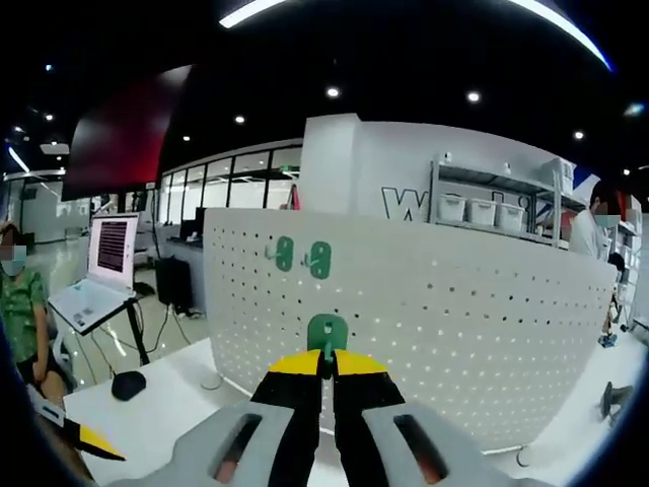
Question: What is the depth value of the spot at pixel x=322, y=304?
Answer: roughly 0.260 meters

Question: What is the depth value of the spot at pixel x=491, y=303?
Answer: roughly 0.180 meters

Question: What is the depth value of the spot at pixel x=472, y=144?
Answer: roughly 2.025 meters

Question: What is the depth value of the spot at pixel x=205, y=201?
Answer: roughly 4.463 meters

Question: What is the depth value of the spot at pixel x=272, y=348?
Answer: roughly 0.303 meters

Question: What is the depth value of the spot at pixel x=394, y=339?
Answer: roughly 0.227 meters

